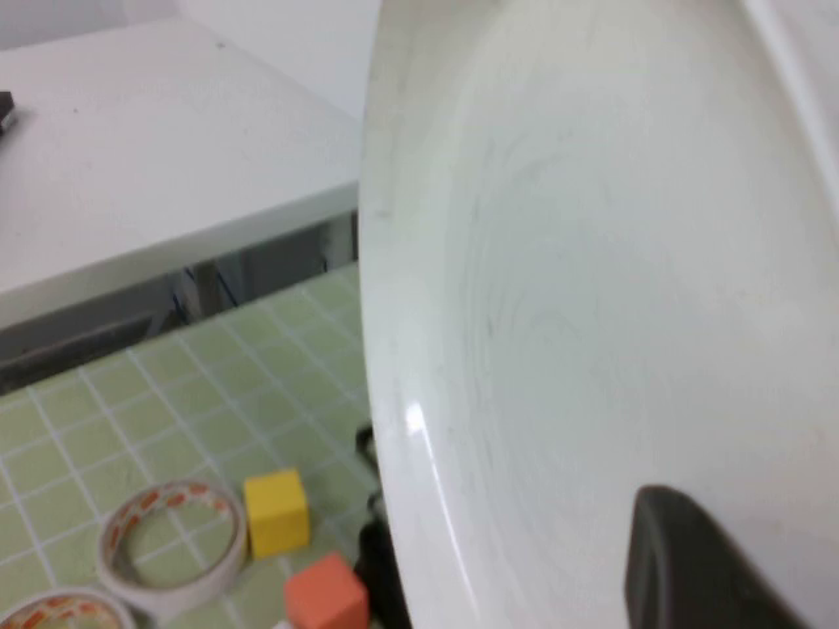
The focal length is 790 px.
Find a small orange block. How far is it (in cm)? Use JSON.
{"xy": [324, 596], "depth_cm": 42.9}
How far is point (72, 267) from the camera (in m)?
0.727
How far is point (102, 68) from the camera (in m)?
1.111
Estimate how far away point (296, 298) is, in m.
0.684
